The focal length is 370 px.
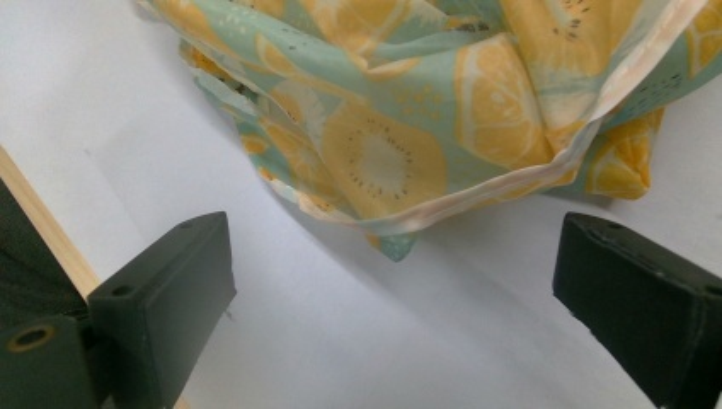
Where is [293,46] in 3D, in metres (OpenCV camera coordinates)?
(-0.020, -0.046, 0.109)

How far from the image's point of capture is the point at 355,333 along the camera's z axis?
16.0cm

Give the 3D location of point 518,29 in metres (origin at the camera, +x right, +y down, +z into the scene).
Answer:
(0.043, -0.047, 0.099)

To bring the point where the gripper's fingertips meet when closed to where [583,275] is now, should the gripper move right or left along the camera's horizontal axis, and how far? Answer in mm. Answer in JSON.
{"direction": "right", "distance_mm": 43}

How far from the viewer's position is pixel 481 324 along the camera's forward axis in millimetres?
152

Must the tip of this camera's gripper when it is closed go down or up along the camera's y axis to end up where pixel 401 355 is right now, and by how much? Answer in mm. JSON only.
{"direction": "down", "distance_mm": 57}

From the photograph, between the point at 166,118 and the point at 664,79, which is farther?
the point at 166,118

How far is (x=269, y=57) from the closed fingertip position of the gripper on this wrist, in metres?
0.063

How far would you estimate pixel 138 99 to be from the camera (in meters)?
0.212

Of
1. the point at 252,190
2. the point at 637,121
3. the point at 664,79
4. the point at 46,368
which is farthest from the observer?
the point at 252,190

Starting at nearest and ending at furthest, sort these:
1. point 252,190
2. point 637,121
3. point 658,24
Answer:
point 658,24 < point 637,121 < point 252,190

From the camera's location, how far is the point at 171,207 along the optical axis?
191 mm

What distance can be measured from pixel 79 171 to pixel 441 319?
211mm

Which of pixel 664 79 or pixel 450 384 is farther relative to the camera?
pixel 450 384

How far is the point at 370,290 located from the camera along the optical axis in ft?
0.536

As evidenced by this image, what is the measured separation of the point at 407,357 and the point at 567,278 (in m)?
0.083

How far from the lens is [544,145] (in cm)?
9.5

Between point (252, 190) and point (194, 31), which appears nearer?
point (194, 31)

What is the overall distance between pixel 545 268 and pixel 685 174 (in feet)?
0.228

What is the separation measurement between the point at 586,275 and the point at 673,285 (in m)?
0.022

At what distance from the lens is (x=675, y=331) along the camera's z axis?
0.063m

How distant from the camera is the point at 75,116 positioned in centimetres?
21.8

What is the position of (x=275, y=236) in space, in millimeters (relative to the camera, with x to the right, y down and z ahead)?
(-41, 15, 177)

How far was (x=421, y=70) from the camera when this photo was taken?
0.303 feet

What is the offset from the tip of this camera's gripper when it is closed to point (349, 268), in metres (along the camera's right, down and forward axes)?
(-0.014, 0.022, 0.055)

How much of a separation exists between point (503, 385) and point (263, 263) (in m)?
0.115

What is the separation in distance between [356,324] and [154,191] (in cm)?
12.7
